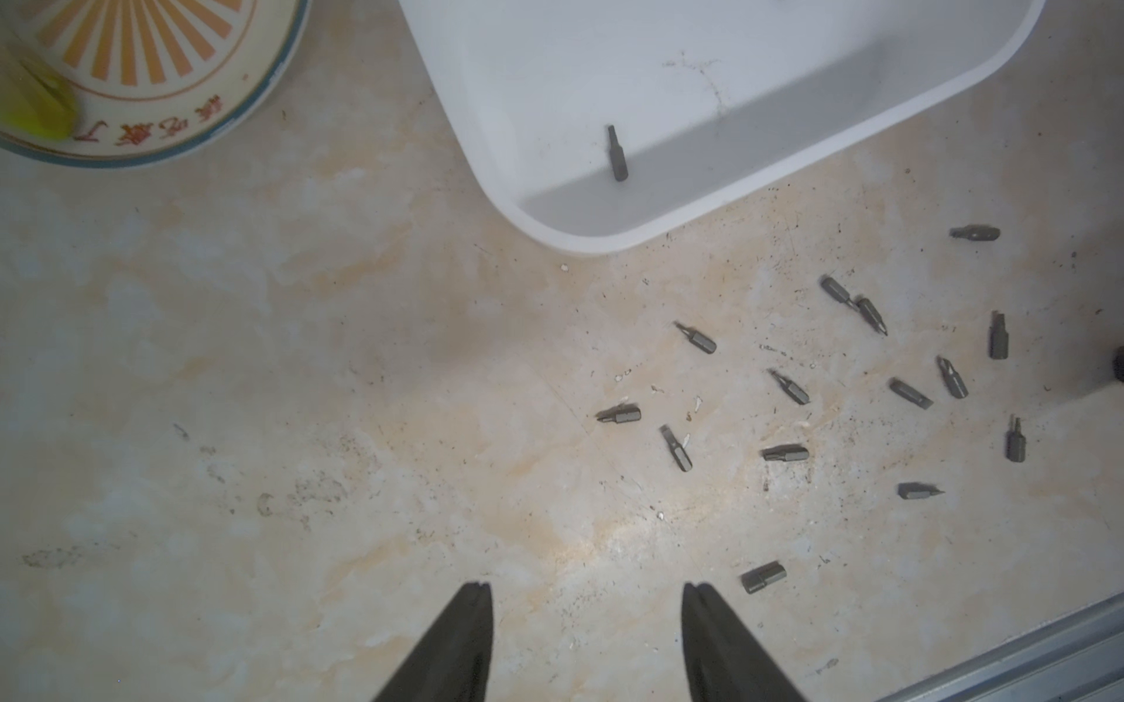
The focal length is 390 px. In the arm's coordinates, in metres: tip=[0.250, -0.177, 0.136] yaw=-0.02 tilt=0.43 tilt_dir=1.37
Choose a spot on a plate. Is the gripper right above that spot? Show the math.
Plate: at (170, 69)
Where the gripper would land: (553, 448)
Gap right in the picture ~ -0.183 m
Gap up in the picture ~ 0.180 m
Picture right, in the arm's axes = (cos(yaw), sin(yaw)) = (cos(-0.02), sin(-0.02)) = (1.000, -0.020)
Picture up, in the arm's axes = (-sin(yaw), cos(yaw)) = (0.020, 1.000)
Move = gap right * picture right + gap up * picture up = -0.183 * (1.000, -0.020) + 0.180 * (0.020, 1.000) = (-0.179, 0.184) m
New position = tip + move = (0.250, -0.177) + (-0.179, 0.184) = (0.071, 0.007) m
Distance to move = sqrt((-0.179)**2 + 0.184**2) = 0.257 m
Lined up (within 0.02 m)? 0.257 >= 0.02, so no
